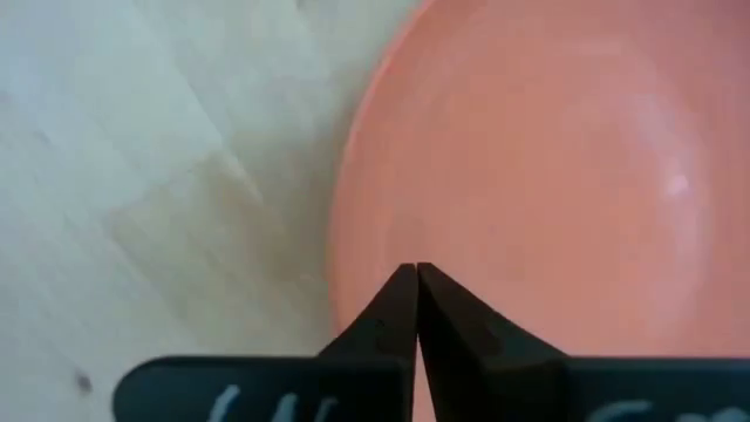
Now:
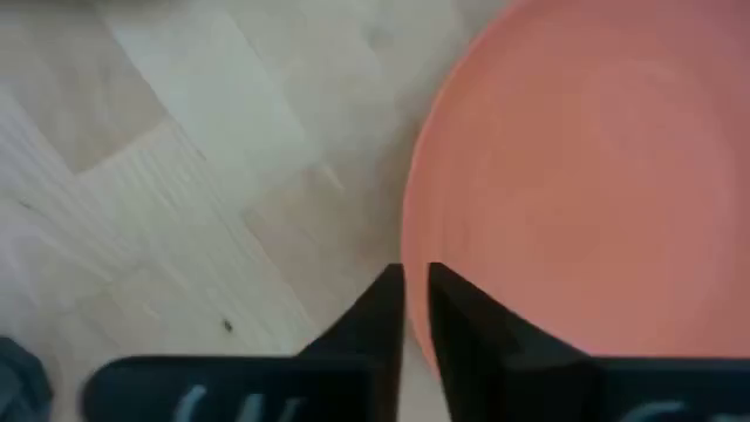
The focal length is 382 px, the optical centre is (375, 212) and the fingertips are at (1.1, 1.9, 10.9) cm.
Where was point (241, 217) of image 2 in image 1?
[105, 224]
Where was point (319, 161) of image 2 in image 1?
[220, 150]
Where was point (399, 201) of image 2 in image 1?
[326, 201]
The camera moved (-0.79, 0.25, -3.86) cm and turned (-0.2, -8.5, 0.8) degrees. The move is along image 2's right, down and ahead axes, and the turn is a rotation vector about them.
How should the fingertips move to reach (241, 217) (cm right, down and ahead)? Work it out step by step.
In image 1: (105, 224)
Lens distortion: small
Corrected for the turn = (105, 224) rotated by (0.2, 8.5, -0.8) degrees = (183, 225)
Parallax in x = 183 − 241 = -58 px
Pixels from centre = 183 − 375 = -192 px
Depth = (focal length × move right − pixels from centre × move ahead) / parallax = (382 × (-0.79) − (-192) × (-3.86)) / (-58) = (-301.78 − 741.12) / (-58) = -1042.9 / (-58) = 18.0 cm
Right of the camera = (x − centre x) × depth / focal length = (241 − 375) × 18.0 / 382 = -6.3 cm
Down from the camera = (y − centre y) × depth / focal length = (217 − 212) × 18.0 / 382 = 0.2 cm
Offset = (right, down, depth) − fingertips = (-6.3, 0.2, 18.0) − (1.1, 1.9, 10.9) = (-7.4, -1.7, 7.1) cm
Would closing now pinch that exact spot? no
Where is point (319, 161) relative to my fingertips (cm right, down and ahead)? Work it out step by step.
In image 1: (220, 150)
Lens distortion: small
Corrected for the turn = (220, 150) rotated by (0.2, 8.5, -0.8) degrees = (282, 153)
Parallax in x = 282 − 319 = -37 px
Pixels from centre = 282 − 375 = -93 px
Depth = (focal length × move right − pixels from centre × move ahead) / parallax = (382 × (-0.79) − (-93) × (-3.86)) / (-37) = (-301.78 − 358.98) / (-37) = -660.76 / (-37) = 17.9 cm
Right of the camera = (x − centre x) × depth / focal length = (319 − 375) × 17.9 / 382 = -2.6 cm
Down from the camera = (y − centre y) × depth / focal length = (161 − 212) × 17.9 / 382 = -2.4 cm
Offset = (right, down, depth) − fingertips = (-2.6, -2.4, 17.9) − (1.1, 1.9, 10.9) = (-3.7, -4.3, 7.0) cm
Would closing now pinch that exact spot? no
